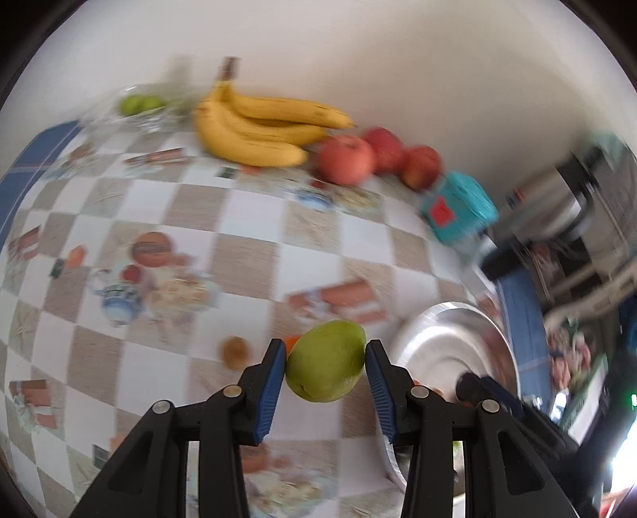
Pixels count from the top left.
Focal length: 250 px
Distance of the table at (247, 255) from the lens?
A. 0.230m
B. 0.437m
Answer: A
does the surface at (458, 109) sit further than 0.18m away from the lens
A. No
B. Yes
Answer: B
The surface at (452, 426) or the surface at (347, 487), farther from camera?
A. the surface at (452, 426)
B. the surface at (347, 487)
Answer: B
which of the green mango at (327, 361) and the surface at (449, 389) does the camera see from farther away
A. the green mango at (327, 361)
B. the surface at (449, 389)
Answer: B
Roughly how far is the surface at (458, 109) from the table at (247, 255) in the actual scene?
A. 0.249m
B. 0.085m
C. 0.428m
D. 0.145m
Answer: C
Estimate depth: the surface at (149, 383).
A. 0.580m
B. 0.298m
C. 0.153m
D. 1.131m
Answer: C
